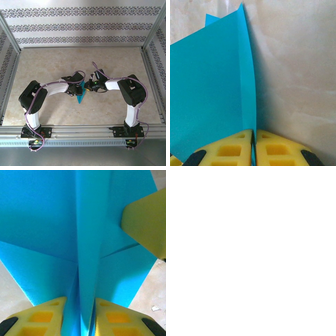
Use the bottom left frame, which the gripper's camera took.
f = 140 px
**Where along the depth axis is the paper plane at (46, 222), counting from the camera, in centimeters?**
I'd estimate 8.2 centimeters.

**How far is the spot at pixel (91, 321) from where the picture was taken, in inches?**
Roughly 3.5 inches.

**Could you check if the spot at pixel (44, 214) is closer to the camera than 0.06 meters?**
No.

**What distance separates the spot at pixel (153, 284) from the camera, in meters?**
Close to 0.121 meters.

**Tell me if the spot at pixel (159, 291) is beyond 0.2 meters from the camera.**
No.

